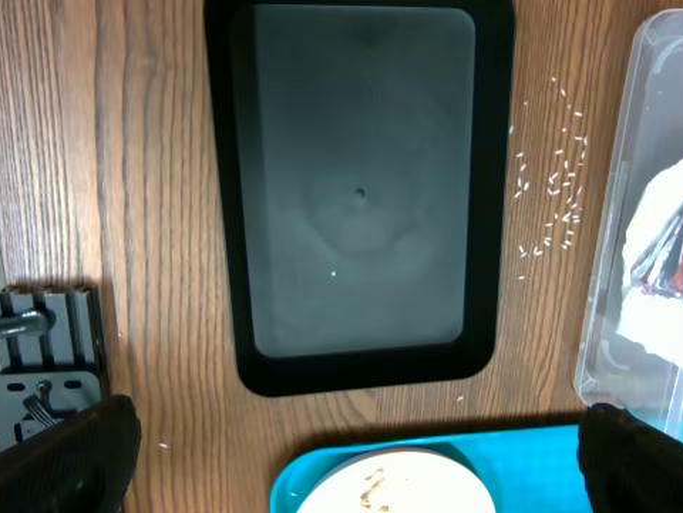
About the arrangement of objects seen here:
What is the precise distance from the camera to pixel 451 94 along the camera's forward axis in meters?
0.324

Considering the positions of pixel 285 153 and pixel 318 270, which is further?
pixel 318 270

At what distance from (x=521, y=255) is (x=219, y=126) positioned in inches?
9.68

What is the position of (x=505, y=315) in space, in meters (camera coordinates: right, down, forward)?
(0.136, 0.049, 0.375)

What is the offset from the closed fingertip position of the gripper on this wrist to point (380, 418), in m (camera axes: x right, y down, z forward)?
(0.030, 0.102, 0.291)

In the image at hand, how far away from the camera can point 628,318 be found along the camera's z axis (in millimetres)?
363

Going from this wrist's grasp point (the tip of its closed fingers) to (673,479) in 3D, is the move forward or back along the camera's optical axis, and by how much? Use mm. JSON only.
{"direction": "back", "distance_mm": 29}

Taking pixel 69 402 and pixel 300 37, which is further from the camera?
pixel 69 402

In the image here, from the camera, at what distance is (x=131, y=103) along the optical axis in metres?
0.304

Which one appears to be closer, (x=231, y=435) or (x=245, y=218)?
(x=245, y=218)

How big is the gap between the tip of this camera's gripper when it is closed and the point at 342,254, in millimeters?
252

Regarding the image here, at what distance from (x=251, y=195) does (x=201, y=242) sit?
4.9cm

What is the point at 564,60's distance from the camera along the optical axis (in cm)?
32.8

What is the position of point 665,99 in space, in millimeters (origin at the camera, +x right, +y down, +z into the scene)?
(246, -120, 338)

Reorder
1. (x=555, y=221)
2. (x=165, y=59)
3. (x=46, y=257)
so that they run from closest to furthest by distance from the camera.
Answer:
1. (x=165, y=59)
2. (x=46, y=257)
3. (x=555, y=221)

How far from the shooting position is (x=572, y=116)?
339mm

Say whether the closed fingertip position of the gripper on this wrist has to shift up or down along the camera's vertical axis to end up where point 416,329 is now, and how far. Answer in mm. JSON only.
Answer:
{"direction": "down", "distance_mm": 25}

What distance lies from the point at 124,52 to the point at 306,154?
130 millimetres

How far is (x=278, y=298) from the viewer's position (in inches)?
13.68

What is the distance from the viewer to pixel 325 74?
1.021 ft

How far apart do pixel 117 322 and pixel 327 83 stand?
0.741 ft

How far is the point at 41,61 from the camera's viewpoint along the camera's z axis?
0.959ft

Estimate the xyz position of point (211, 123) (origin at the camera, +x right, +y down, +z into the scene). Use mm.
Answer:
(-87, -89, 313)

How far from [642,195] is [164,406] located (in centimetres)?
40.1

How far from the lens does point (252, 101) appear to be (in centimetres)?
31.0

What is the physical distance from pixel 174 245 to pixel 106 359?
0.100 metres

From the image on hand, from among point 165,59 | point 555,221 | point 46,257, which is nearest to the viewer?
point 165,59
